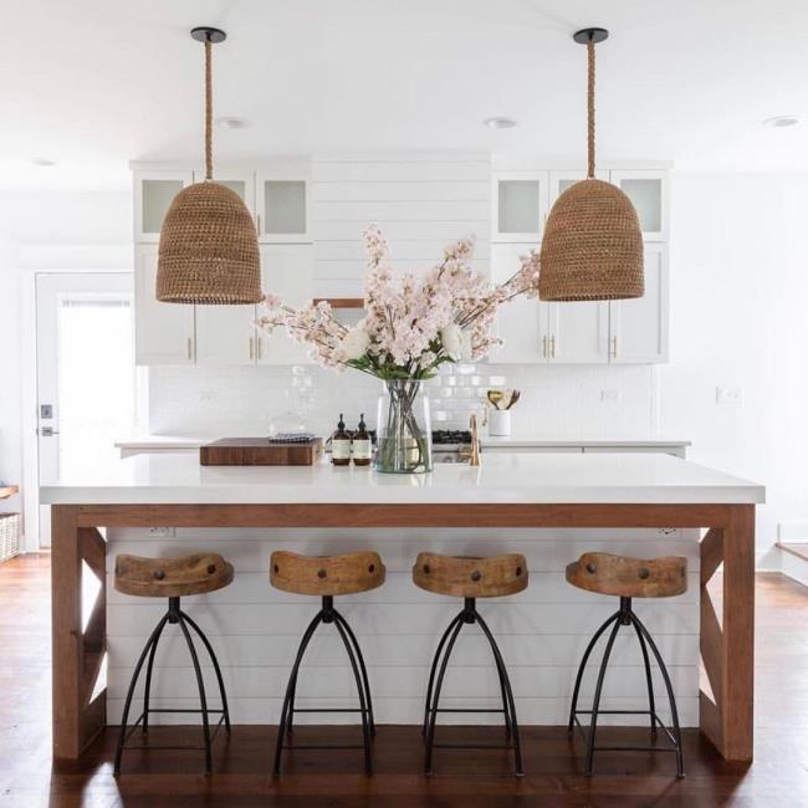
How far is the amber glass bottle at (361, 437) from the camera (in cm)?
304.3
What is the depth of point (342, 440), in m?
3.03
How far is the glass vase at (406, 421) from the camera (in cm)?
279.9
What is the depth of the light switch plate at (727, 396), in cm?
535.9
